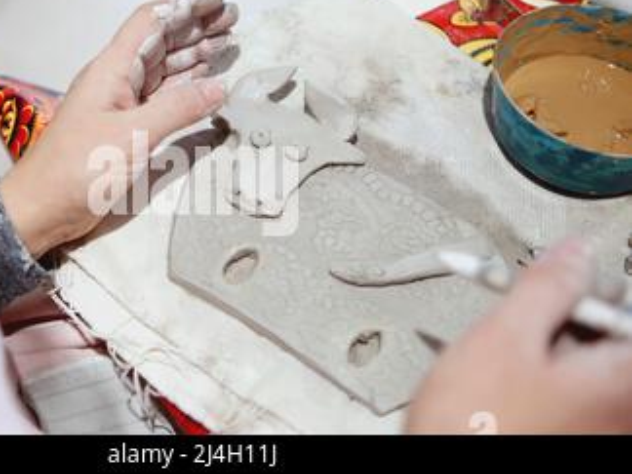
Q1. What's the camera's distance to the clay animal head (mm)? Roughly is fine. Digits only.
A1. 785

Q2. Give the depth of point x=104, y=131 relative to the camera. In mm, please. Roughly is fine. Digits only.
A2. 742

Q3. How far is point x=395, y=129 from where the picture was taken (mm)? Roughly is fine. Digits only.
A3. 822

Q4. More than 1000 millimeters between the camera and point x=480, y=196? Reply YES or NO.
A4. NO

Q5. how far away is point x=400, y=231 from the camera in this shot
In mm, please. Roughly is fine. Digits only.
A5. 756

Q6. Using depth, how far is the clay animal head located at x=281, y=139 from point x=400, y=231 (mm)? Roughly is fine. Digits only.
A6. 99

